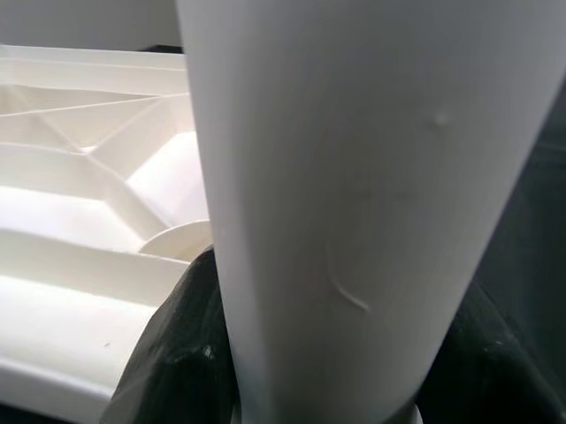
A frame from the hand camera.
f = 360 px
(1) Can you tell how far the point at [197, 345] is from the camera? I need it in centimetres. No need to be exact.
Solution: 6cm
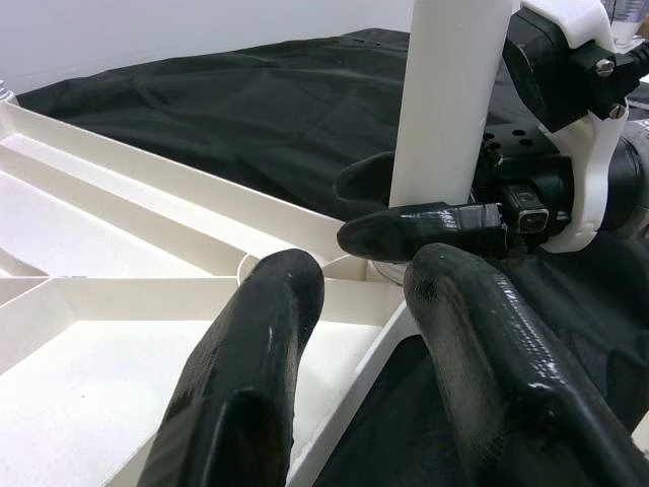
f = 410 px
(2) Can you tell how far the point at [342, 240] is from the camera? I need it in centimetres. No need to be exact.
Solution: 17cm
